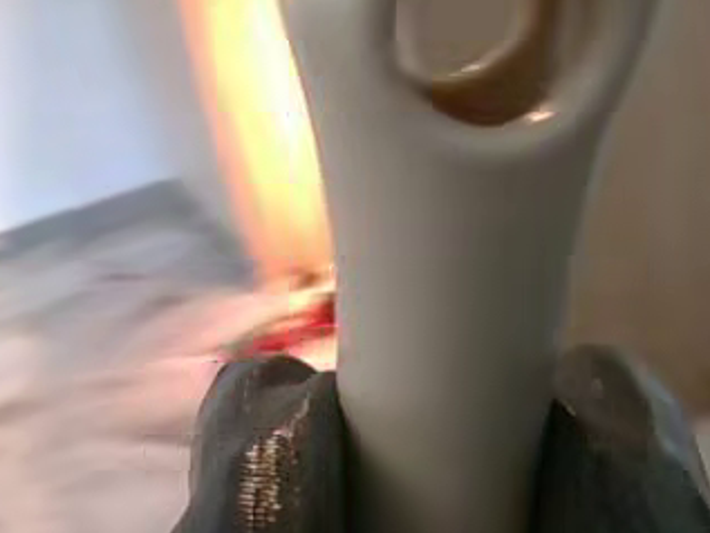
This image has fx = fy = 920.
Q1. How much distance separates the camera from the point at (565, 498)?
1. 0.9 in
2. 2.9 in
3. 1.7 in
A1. 2

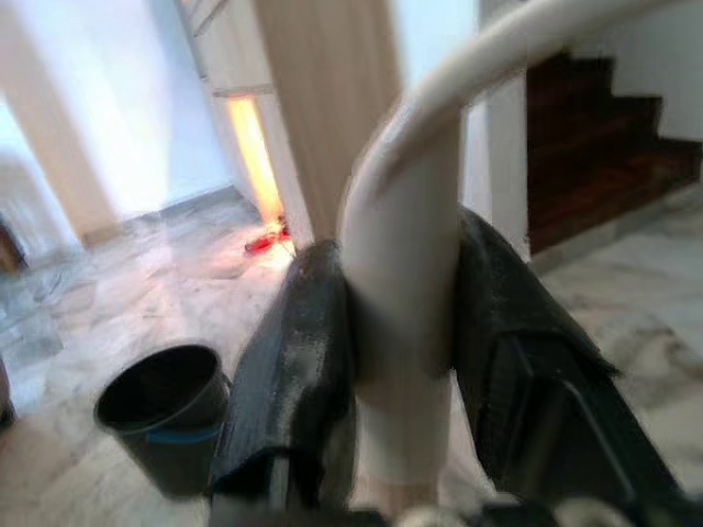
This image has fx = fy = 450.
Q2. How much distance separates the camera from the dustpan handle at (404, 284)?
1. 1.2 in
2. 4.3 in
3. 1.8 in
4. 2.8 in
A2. 4

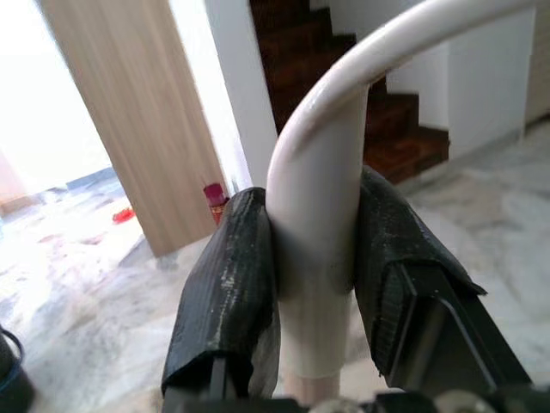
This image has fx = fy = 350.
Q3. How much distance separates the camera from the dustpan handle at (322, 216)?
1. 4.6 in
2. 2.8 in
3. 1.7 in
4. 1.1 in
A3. 2

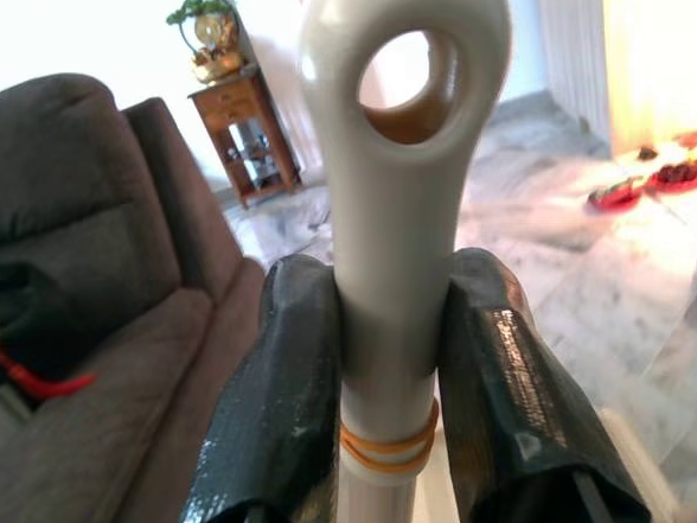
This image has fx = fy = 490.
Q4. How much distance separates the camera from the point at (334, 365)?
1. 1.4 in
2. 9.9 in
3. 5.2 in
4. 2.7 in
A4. 4

